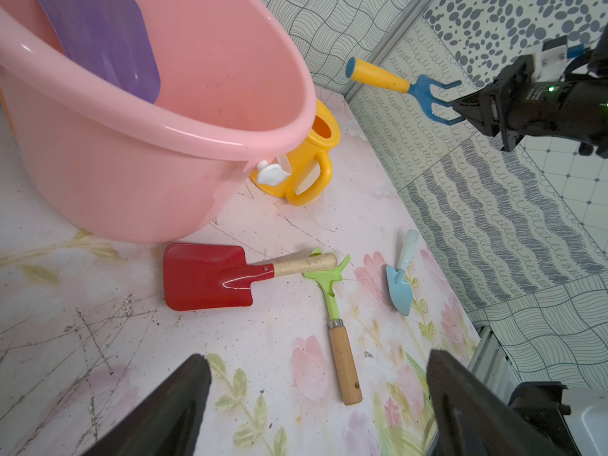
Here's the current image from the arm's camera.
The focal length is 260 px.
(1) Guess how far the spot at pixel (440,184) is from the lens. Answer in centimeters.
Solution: about 65.4 cm
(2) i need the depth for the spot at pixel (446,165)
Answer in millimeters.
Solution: about 638 mm
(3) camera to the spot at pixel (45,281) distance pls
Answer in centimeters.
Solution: about 21.4 cm
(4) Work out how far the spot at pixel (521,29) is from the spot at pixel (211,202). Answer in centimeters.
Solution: about 70.3 cm
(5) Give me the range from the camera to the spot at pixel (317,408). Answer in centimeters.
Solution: about 28.8 cm
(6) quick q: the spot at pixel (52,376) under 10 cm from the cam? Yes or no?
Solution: no
